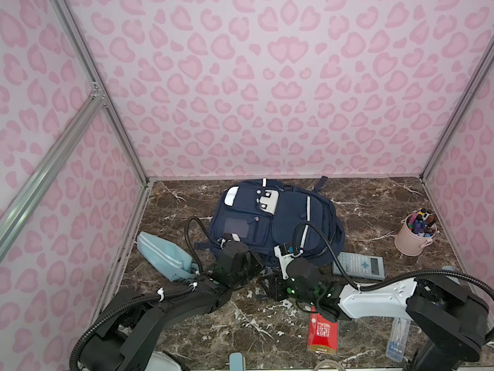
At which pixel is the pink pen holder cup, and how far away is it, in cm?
(416, 231), 91.5 cm
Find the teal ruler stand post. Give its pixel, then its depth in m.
(237, 362), 0.740 m
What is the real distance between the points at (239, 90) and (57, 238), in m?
0.689
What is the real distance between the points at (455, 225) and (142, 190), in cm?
125.1
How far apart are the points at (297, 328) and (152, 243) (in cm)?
52.9
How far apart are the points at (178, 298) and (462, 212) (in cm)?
100.7
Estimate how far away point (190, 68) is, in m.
0.924
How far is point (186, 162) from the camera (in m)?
1.211
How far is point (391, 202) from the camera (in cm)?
114.6
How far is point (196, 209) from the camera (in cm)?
113.3
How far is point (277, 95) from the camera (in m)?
0.998
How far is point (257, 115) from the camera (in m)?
1.052
